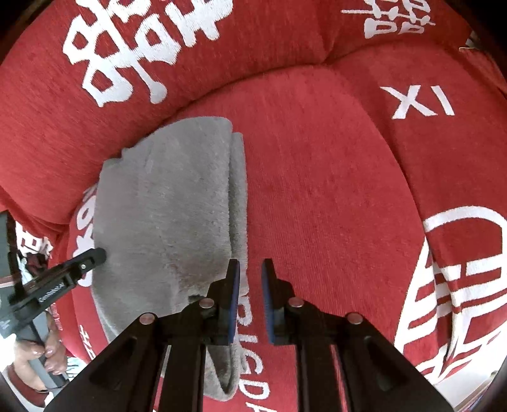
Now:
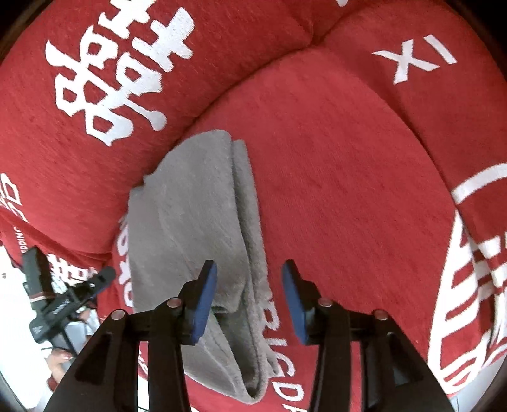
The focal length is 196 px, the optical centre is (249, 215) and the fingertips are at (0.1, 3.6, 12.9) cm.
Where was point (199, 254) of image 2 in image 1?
[181, 239]
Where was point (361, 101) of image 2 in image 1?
[361, 126]
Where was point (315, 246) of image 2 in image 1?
[298, 248]
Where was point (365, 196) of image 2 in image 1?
[351, 210]
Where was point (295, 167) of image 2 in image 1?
[290, 171]
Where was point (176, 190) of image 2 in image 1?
[164, 168]
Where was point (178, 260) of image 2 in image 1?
[155, 242]
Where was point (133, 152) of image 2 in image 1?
[121, 119]
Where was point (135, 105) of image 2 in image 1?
[142, 70]
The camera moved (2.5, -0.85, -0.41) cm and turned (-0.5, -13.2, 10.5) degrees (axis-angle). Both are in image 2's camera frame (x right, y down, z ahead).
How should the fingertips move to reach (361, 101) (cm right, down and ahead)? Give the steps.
Match in image 1: (361, 126)
Lens distortion: too large to triangulate
Depth ≈ 13.0 cm
Right of the camera ≈ 9.8 cm
Down from the camera ≈ -10.1 cm
From the fingertips = (right, down, depth) − fingertips = (9.8, -10.1, 13.0) − (0.1, 3.6, 12.9) = (9.7, -13.7, 0.1) cm
If I closed now, would that point be between the fingertips? no
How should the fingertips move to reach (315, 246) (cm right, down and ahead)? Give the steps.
Match in image 1: (298, 248)
Lens distortion: small
With the camera's turn undone = (298, 248) rotated by (0.5, 13.2, -10.5) degrees = (355, 235)
Disparity in x = 355 − 315 = 40 px
Pixels from centre = 355 − 249 = 106 px
Depth = (focal length × move right − pixels from centre × move ahead) / disparity = (196 × 2.5 − 106 × (-0.41)) / 40 = (490 − (-43.46)) / 40 = 533.46 / 40 = 13.3 cm
Right of the camera ≈ 4.7 cm
Down from the camera ≈ 2.2 cm
From the fingertips = (right, down, depth) − fingertips = (4.7, 2.2, 13.3) − (0.1, 3.6, 12.9) = (4.6, -1.4, 0.4) cm
If I closed now, would that point be between the fingertips? maybe
